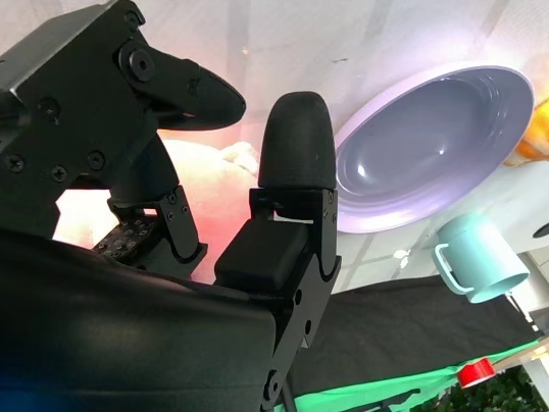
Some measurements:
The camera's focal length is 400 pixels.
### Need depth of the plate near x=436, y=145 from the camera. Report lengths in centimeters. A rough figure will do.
36 cm.

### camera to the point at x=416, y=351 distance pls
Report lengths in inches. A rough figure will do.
36 in.

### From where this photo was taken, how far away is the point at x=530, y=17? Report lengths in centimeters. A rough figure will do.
28 cm.

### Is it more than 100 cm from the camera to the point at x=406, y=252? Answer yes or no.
No.

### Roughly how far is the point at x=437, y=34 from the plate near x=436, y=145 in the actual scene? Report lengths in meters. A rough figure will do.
0.12 m.

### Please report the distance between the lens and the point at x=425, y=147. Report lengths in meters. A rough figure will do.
0.36 m.

